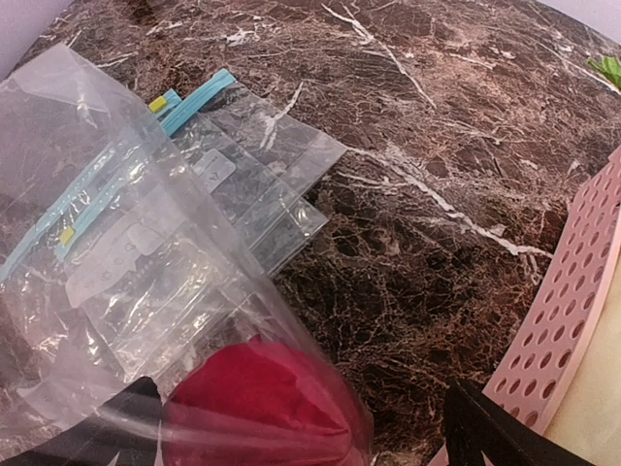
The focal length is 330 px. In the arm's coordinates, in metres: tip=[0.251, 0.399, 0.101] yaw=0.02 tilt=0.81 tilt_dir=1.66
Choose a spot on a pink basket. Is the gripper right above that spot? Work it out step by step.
Pink basket: at (529, 383)
Spot straight below the gripper: (315, 381)
Error right in the picture ≈ 0.100 m
Error up in the picture ≈ -0.007 m
Picture right, in the arm's axes = (cos(yaw), sin(yaw)) = (cos(0.02), sin(0.02)) = (1.000, 0.020)
Picture up, in the arm's axes = (-sin(yaw), cos(yaw)) = (-0.020, 1.000)
Move = error right × picture right + error up × picture up = 0.100 × (1.000, 0.020) + (-0.007) × (-0.020, 1.000) = (0.100, -0.005) m
Goal = tip + move = (0.251, 0.399) + (0.100, -0.005) = (0.351, 0.394) m
Length of the move = √(0.100² + (-0.005)²) = 0.100 m
Lined up (within 0.02 m)? 0.100 ≥ 0.02, so no
